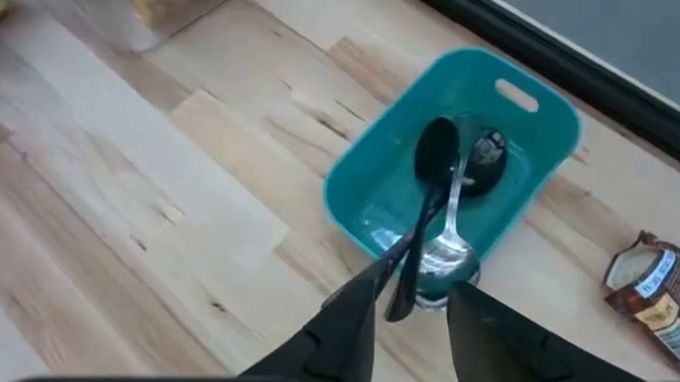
Query: Would turning the camera right swing it away from or toward the small teal bin at (526, 110)?
Result: toward
Query: A caption banner slides in from one edge of the photo. From which edge, bottom or top, must it come to cover the metal spoon at (448, 243) before the black spoon at (432, 155)?
Result: bottom
